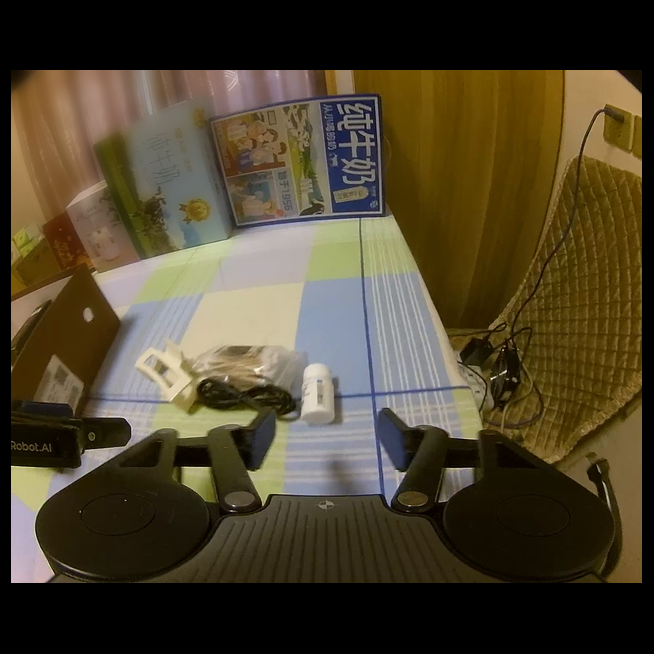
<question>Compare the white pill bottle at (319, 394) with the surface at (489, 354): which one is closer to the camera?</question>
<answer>white pill bottle at (319, 394)</answer>
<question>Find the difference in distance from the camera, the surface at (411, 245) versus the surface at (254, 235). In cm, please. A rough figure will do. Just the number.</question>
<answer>16</answer>
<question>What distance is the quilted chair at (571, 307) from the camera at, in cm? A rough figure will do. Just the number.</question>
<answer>47</answer>
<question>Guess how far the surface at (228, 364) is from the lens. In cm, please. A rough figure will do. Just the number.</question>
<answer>26</answer>
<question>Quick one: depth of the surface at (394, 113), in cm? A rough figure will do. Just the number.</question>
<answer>43</answer>
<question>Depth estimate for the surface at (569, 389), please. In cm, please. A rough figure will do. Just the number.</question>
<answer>48</answer>
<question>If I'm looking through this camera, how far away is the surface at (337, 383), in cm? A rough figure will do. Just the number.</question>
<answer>27</answer>
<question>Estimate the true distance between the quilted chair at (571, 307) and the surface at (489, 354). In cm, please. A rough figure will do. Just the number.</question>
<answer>23</answer>
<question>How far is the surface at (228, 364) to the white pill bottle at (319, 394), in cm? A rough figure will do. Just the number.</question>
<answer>9</answer>
